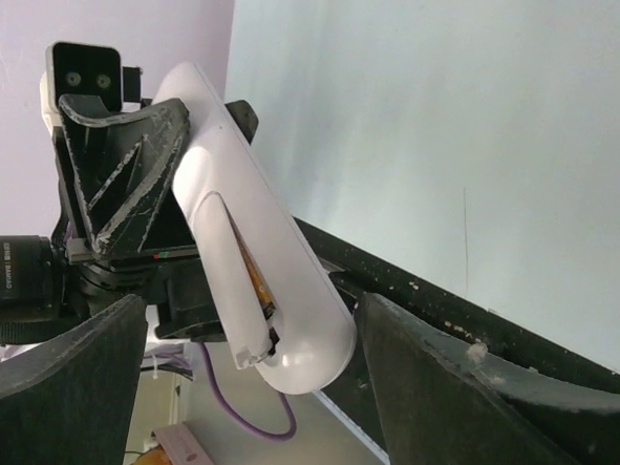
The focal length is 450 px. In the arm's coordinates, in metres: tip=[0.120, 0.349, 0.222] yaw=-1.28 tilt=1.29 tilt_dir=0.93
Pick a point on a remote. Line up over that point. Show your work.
Remote: at (270, 247)
Going straight down, the gripper lands at: (253, 305)
Gap right in the image: about 0.004 m
Gap up in the image: about 0.018 m
Image right, in the arm's axes = (cos(yaw), sin(yaw)) = (cos(-1.28), sin(-1.28)) = (0.287, -0.958)
Image up, in the arm's axes = (-sin(yaw), cos(yaw)) = (0.958, 0.287)
Move = gap right * image right + gap up * image up = 0.004 * (0.287, -0.958) + 0.018 * (0.958, 0.287) = (0.018, 0.001) m
New position = tip + move = (0.120, 0.349) + (0.018, 0.001) = (0.138, 0.350) m
Distance to move = sqrt(0.018^2 + 0.001^2) = 0.018 m
Lined up before moving (within 0.02 m)? 0.018 < 0.02, so yes
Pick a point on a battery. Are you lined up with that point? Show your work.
Battery: at (254, 277)
Going straight down, the gripper lands at: (253, 305)
Gap right in the image: about -0.002 m
Gap up in the image: about 0.009 m
Image right, in the arm's axes = (cos(yaw), sin(yaw)) = (cos(-1.28), sin(-1.28)) = (0.287, -0.958)
Image up, in the arm's axes = (-sin(yaw), cos(yaw)) = (0.958, 0.287)
Move = gap right * image right + gap up * image up = -0.002 * (0.287, -0.958) + 0.009 * (0.958, 0.287) = (0.008, 0.004) m
New position = tip + move = (0.120, 0.349) + (0.008, 0.004) = (0.128, 0.353) m
Distance to move = sqrt(0.008^2 + 0.004^2) = 0.009 m
Lined up (within 0.02 m)? 0.009 < 0.02, so yes
